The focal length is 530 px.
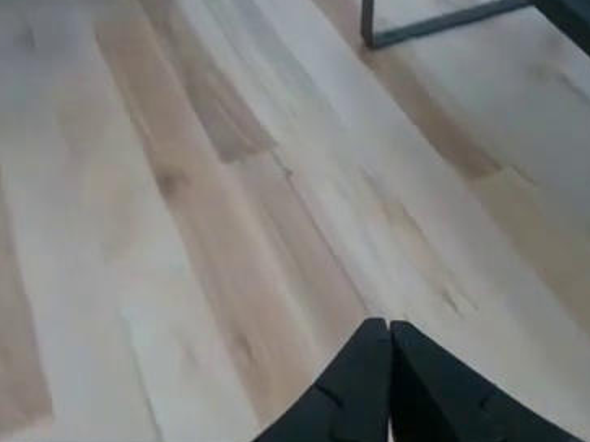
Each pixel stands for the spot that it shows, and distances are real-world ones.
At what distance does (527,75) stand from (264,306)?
0.265m

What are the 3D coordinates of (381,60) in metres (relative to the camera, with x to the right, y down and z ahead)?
(0.066, -0.121, 0.406)

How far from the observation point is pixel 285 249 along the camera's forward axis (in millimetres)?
309

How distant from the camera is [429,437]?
2.72 inches

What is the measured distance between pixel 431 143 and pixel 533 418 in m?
0.308

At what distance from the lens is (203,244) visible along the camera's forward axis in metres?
0.315

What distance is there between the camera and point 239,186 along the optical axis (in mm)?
340

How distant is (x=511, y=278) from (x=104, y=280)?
0.228 meters

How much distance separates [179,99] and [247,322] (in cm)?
18.4

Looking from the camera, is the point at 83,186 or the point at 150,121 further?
the point at 150,121

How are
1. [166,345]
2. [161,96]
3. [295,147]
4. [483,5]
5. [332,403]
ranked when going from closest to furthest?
[332,403], [166,345], [295,147], [161,96], [483,5]

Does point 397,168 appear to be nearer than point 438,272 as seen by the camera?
No

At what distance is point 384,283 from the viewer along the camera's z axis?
0.958ft

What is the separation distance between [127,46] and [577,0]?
0.328 m

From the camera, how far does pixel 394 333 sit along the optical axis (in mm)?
93

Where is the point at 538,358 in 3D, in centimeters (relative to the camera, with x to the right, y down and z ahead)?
(12.6, 7.1, 26.0)

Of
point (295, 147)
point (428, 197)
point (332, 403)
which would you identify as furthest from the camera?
point (295, 147)

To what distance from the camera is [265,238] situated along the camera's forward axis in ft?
1.033

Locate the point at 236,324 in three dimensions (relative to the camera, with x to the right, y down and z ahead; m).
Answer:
(-0.031, 0.055, 0.282)

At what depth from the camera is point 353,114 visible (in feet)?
1.223

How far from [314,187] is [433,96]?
119 mm

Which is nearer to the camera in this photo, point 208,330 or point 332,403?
point 332,403

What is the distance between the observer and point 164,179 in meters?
0.346
